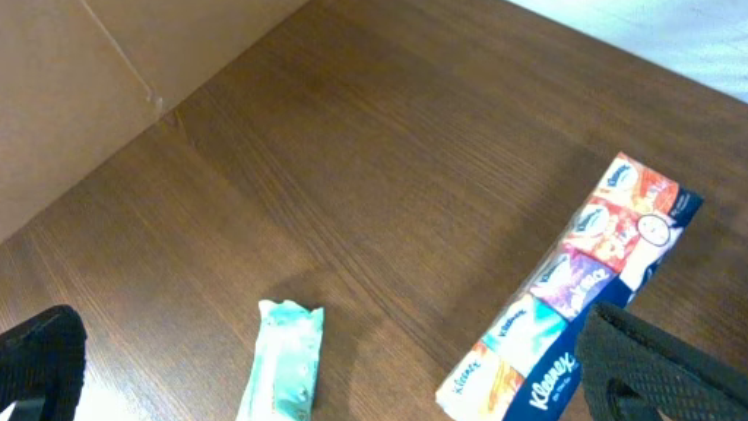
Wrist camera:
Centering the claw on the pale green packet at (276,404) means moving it 5.6 centimeters left and 25.5 centimeters down.
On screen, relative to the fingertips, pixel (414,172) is higher.
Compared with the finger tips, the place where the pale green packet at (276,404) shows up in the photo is lower.
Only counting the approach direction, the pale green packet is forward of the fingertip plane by 17.5 centimeters.
